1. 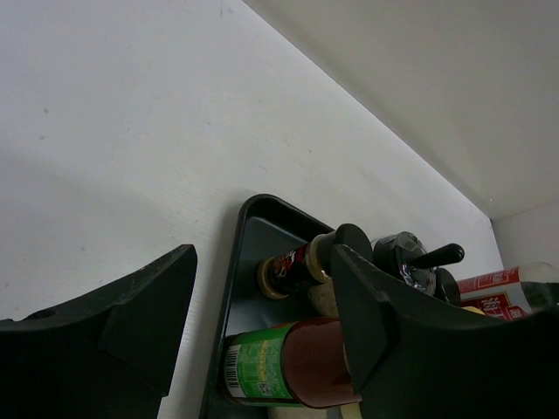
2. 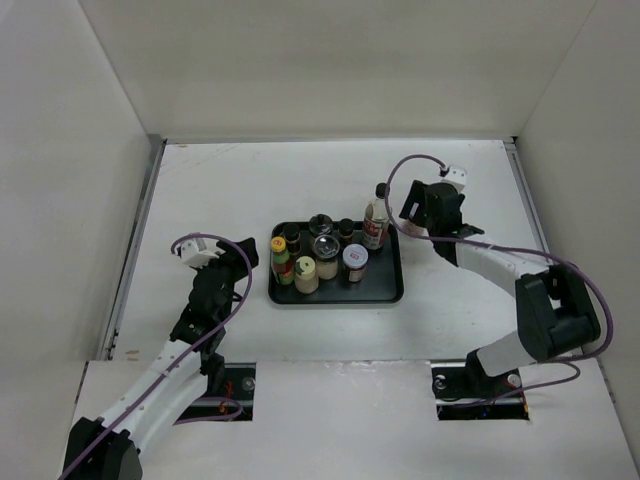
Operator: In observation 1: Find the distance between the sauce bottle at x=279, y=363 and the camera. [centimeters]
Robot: Close to 20.7 centimeters.
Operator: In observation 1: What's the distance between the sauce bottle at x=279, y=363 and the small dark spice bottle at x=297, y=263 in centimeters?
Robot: I'd say 9.1 centimeters.
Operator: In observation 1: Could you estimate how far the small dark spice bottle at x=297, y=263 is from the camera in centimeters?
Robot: Around 28.0 centimeters.
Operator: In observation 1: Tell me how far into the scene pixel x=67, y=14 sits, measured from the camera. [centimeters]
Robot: 29.7 centimeters.
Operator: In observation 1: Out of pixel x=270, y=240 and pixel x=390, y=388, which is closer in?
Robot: The closer one is pixel x=390, y=388.
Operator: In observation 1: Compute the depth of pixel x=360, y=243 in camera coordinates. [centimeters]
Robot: Pixel x=360, y=243 sits about 26.2 centimeters away.
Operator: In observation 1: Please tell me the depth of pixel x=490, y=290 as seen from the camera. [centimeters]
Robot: Its depth is about 34.2 centimeters.
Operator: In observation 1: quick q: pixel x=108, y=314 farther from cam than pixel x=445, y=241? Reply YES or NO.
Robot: NO
